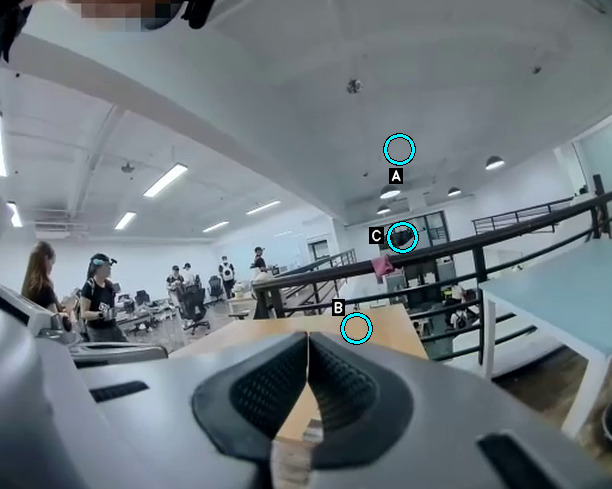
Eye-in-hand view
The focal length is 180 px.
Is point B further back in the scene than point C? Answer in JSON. {"estimate": false}
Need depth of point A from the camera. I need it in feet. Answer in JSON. {"estimate_ft": 12.2}
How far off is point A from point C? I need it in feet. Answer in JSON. {"estimate_ft": 10.5}
